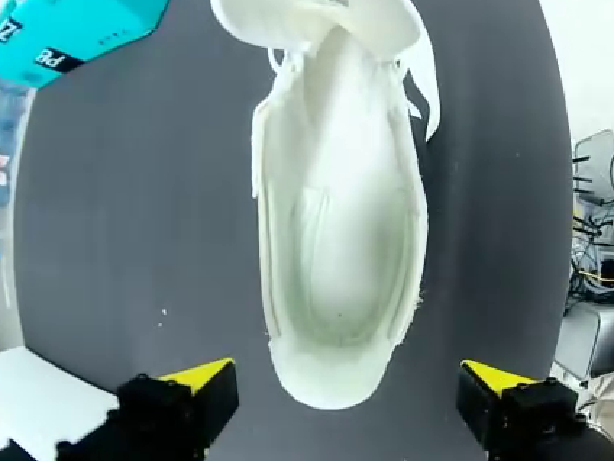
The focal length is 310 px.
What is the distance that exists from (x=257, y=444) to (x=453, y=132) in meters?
0.316

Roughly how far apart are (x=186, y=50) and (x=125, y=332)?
0.283 meters

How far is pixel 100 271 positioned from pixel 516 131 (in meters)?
0.404

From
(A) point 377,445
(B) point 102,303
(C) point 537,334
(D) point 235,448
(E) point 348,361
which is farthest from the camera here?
(B) point 102,303

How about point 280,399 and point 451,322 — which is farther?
point 280,399

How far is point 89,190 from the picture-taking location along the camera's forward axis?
0.267m

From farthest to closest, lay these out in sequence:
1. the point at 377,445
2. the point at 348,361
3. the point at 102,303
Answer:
1. the point at 102,303
2. the point at 377,445
3. the point at 348,361

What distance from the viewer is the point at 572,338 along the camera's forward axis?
0.619 meters

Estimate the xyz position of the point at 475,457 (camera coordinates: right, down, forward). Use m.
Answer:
(0.152, 0.210, 0.192)

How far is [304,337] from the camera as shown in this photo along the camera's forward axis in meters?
0.140

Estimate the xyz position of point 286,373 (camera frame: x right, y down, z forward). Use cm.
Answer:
(-1.0, 6.1, 12.1)

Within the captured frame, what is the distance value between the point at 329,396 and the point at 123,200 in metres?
0.256

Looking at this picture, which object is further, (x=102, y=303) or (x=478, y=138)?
(x=102, y=303)

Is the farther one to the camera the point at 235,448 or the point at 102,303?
the point at 102,303

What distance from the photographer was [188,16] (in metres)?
0.250

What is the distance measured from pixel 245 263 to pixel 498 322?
0.667 feet

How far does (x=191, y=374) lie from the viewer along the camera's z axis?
0.087 meters

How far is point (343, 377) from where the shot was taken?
0.376ft

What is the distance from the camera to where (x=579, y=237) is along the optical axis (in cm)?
68.6

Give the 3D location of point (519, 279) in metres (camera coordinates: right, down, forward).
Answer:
(0.163, 0.035, 0.192)

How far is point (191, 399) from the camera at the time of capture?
0.072 meters

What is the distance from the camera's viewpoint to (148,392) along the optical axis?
6.6cm

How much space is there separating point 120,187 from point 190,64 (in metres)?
0.133
